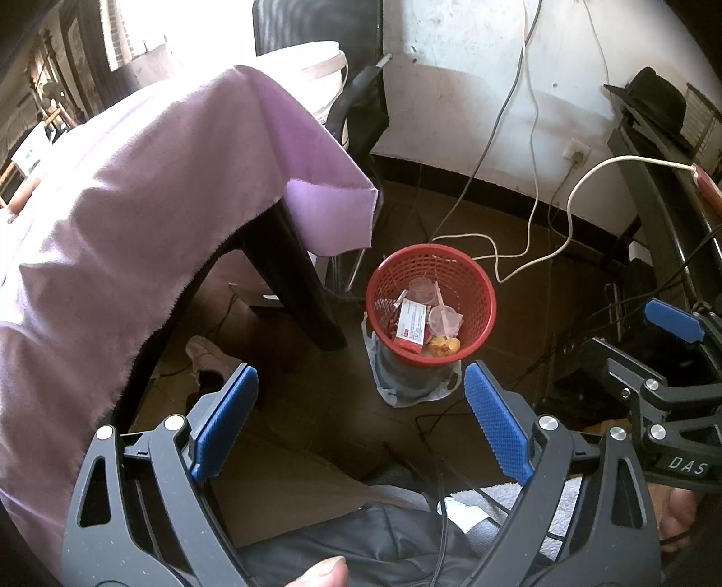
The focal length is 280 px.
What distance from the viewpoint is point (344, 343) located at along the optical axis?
2.664 ft

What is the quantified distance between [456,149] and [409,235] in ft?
1.27

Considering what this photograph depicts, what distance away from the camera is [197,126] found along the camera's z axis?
0.16 metres

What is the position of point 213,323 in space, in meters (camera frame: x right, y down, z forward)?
(-0.541, 0.123, 0.909)

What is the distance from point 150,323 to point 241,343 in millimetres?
760

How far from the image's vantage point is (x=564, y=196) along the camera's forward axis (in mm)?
835

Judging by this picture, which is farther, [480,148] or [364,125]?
[480,148]

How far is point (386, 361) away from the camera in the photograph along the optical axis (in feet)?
2.19

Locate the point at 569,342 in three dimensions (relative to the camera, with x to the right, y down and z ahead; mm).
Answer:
(606, 154, 635)

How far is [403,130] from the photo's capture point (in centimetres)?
93.5

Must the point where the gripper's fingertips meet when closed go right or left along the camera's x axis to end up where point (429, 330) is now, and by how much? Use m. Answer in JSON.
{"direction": "right", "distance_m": 0.121}

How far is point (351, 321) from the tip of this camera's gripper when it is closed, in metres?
0.75

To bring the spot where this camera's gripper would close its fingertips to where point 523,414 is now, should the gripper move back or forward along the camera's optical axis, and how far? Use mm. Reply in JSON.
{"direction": "back", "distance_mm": 59}

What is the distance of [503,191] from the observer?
962mm

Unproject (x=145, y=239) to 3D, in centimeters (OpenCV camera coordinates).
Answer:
(-14.8, -3.4, 14.5)

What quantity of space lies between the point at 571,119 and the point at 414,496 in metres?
1.06

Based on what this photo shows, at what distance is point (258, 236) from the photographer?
350 mm

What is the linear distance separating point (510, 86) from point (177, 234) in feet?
3.13

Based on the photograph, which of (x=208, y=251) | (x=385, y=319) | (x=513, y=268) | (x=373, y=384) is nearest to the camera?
(x=208, y=251)

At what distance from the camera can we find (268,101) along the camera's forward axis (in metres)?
0.21

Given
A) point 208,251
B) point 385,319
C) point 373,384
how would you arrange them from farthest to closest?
point 373,384, point 385,319, point 208,251

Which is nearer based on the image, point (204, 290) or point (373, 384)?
point (373, 384)

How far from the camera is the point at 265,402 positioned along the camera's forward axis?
0.77 meters

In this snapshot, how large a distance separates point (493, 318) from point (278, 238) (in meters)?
0.34

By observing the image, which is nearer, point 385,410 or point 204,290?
point 385,410

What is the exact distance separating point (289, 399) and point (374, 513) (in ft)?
2.15

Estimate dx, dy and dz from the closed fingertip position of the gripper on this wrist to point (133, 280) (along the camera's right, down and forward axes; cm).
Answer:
(-15.6, -4.1, 1.2)
